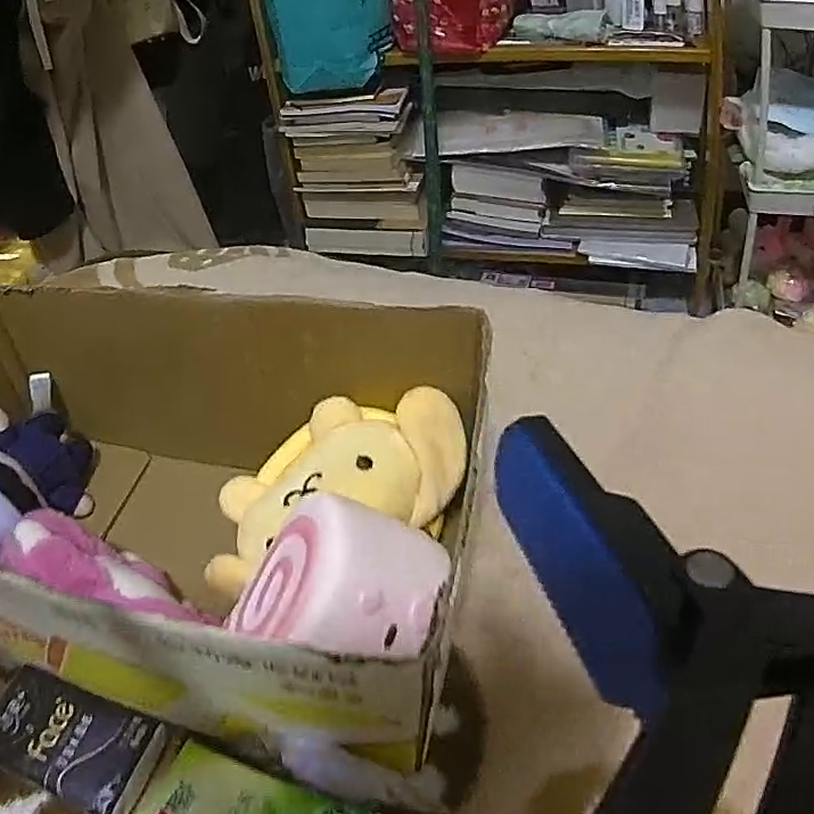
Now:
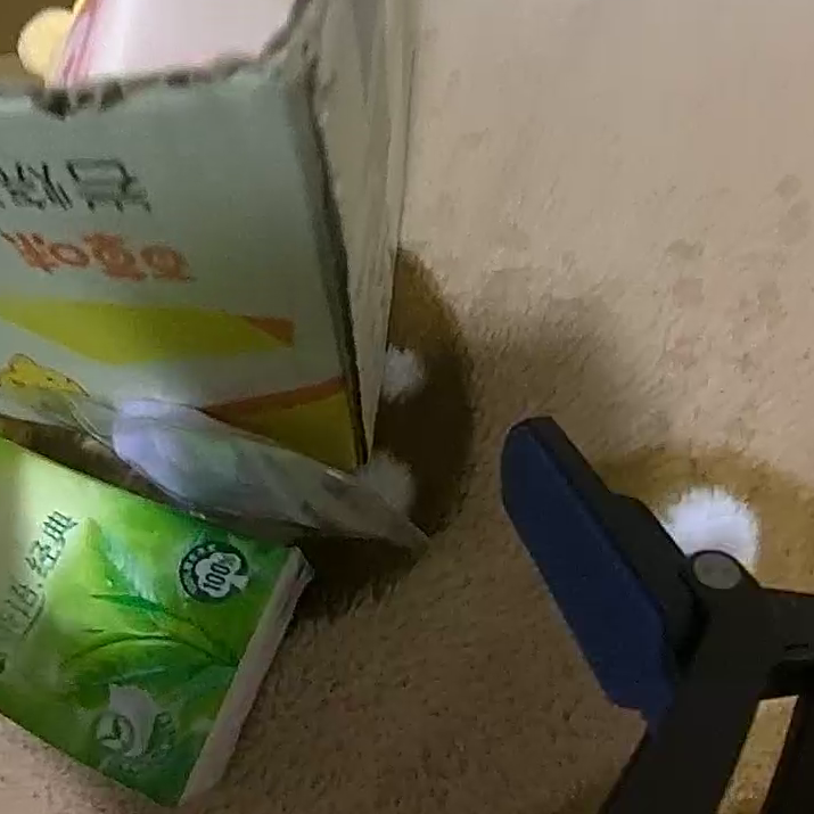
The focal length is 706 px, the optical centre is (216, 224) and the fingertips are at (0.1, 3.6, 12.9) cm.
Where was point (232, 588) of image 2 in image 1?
out of view
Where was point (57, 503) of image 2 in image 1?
[244, 786]
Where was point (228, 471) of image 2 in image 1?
[347, 776]
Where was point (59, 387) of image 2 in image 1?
[255, 728]
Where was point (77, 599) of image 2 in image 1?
out of view
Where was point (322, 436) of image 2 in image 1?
[399, 757]
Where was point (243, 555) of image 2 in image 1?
out of view
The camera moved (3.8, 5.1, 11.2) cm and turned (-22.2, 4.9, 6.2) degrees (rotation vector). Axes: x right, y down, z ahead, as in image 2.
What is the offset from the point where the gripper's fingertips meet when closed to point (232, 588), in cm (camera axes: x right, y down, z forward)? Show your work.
In image 1: out of view, so can't triangulate
Depth by eye ≈ 11.0 cm
Right of the camera ≈ 0.3 cm
Down from the camera ≈ 6.3 cm
Offset = (right, down, depth) - fingertips = (0.3, 6.3, 11.0) - (0.1, 3.6, 12.9) = (0.2, 2.7, -1.9) cm
Between the fingers? no
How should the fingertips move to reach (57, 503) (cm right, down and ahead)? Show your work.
In image 1: (244, 786)
Lens distortion: too large to triangulate
Depth by eye ≈ 12.6 cm
Right of the camera ≈ -3.1 cm
Down from the camera ≈ 5.4 cm
Offset = (right, down, depth) - fingertips = (-3.1, 5.4, 12.6) - (0.1, 3.6, 12.9) = (-3.2, 1.8, -0.3) cm
Between the fingers? maybe
